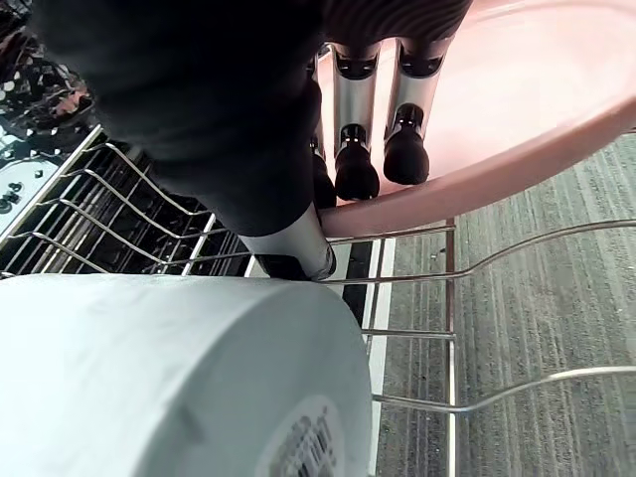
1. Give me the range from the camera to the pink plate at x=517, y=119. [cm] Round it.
13 cm
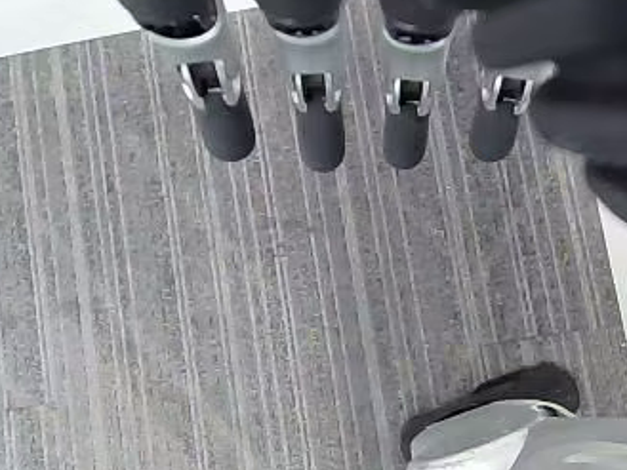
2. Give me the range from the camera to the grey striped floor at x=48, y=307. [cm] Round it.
70 cm
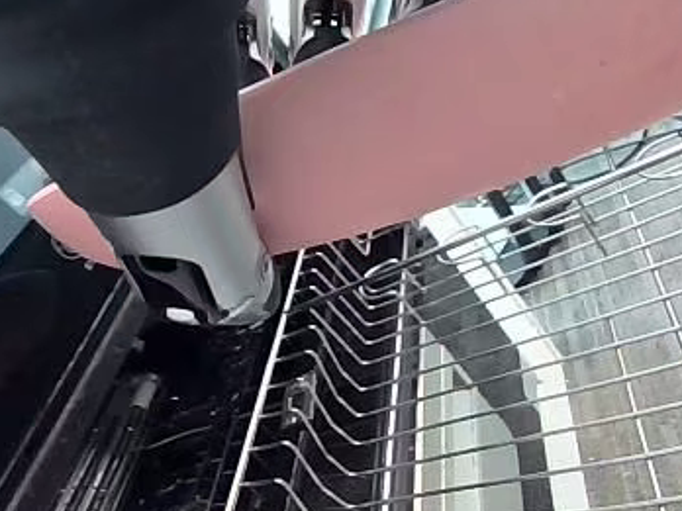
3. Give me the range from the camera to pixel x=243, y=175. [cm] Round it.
8 cm
